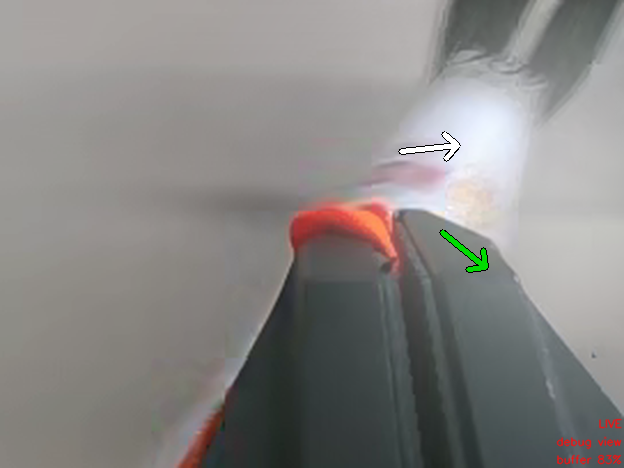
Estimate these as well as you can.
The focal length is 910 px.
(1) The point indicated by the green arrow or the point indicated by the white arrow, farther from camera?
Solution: The point indicated by the white arrow is further.
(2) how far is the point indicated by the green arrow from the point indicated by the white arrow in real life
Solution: Roughly 9.5 centimetres.
